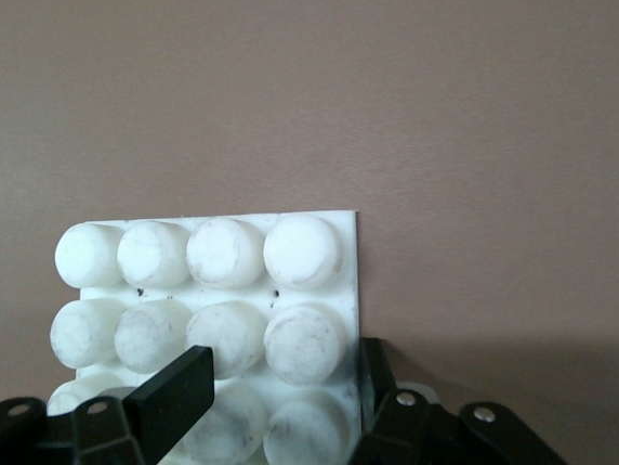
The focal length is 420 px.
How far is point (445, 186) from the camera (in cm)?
15.8
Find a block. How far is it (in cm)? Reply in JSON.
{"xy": [259, 288], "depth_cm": 16.5}
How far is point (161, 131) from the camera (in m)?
0.201
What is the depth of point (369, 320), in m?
0.160
